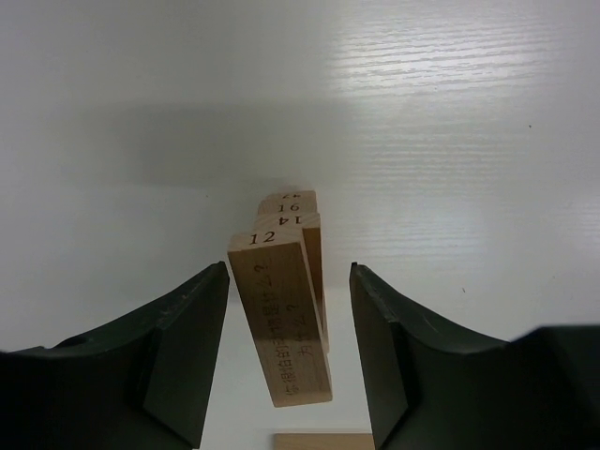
**Question:** Tell me how wide the block at (x=267, y=258) is.
**Answer:** I'd estimate 2.4 cm.

**Question:** i need the depth for the block at (x=267, y=258)
**Answer:** I'd say 11.8 cm.

